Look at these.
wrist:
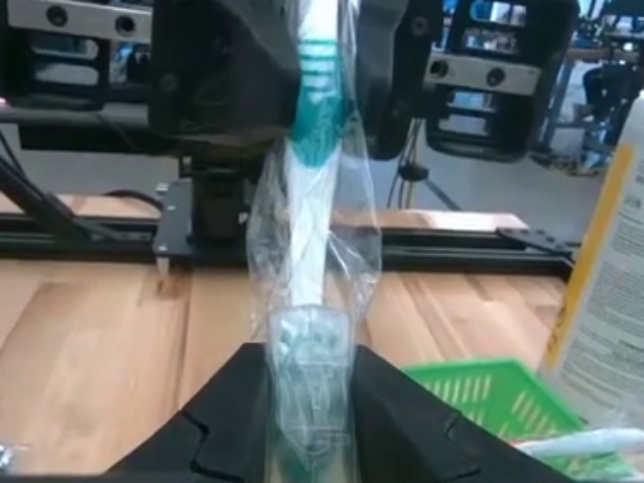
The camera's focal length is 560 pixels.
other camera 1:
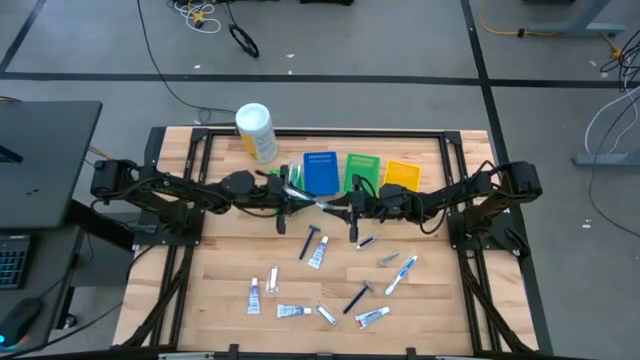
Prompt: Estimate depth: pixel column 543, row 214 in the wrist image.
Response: It's about 3170 mm away.

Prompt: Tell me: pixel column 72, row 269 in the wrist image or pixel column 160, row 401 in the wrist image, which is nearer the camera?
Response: That would be pixel column 160, row 401 in the wrist image.

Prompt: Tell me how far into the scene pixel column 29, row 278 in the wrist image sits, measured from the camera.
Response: Its depth is about 479 mm.

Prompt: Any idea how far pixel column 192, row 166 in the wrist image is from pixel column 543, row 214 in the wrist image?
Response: Around 2956 mm.

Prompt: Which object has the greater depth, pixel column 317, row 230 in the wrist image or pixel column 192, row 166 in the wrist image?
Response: That would be pixel column 192, row 166 in the wrist image.

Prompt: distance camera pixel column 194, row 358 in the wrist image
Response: It's roughly 406 mm from the lens.

